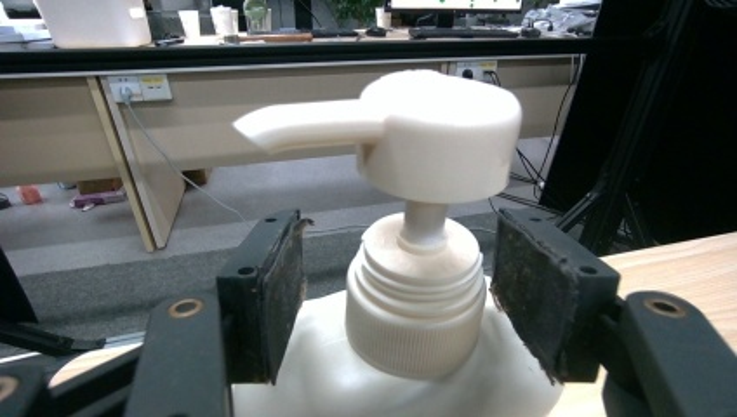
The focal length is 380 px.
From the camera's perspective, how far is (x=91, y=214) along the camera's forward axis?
169.4 centimetres

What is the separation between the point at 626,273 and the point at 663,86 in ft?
3.148

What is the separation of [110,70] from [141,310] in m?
0.805

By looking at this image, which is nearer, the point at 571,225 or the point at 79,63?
the point at 79,63

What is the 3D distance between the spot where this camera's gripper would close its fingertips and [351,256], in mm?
1380

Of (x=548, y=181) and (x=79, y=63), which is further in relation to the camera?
(x=548, y=181)

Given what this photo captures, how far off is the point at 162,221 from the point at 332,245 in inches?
27.11

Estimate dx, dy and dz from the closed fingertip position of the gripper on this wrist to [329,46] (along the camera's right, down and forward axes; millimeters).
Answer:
(-96, -368, 717)

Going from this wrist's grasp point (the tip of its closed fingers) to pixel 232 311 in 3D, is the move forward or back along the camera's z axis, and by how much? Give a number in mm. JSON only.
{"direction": "back", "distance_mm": 39}

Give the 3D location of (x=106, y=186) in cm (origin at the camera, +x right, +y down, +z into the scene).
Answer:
(-126.9, -10.9, 181.6)

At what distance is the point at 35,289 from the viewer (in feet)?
4.217

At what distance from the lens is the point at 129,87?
1.171 meters

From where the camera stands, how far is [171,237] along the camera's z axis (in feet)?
5.117

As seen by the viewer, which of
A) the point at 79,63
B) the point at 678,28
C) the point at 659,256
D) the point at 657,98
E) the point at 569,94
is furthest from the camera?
the point at 569,94

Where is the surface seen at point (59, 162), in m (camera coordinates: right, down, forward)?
(-1.011, -0.154, 1.225)

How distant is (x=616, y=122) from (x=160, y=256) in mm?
1677

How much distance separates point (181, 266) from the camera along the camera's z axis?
4.606 ft

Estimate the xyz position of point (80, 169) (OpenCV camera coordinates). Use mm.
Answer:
(-965, -134, 1254)

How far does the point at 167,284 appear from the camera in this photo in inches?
52.11

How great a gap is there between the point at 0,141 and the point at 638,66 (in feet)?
6.313

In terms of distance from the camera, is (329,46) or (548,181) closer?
(329,46)

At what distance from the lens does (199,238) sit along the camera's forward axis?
1556 mm

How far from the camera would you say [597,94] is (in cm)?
116.2

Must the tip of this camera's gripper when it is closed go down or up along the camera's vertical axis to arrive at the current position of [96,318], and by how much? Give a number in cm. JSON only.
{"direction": "down", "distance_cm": 33.9}

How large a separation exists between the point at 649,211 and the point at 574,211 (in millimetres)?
223

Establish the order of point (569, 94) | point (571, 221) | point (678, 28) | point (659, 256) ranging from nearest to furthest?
point (659, 256) < point (678, 28) < point (571, 221) < point (569, 94)

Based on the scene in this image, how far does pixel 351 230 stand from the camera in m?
1.638
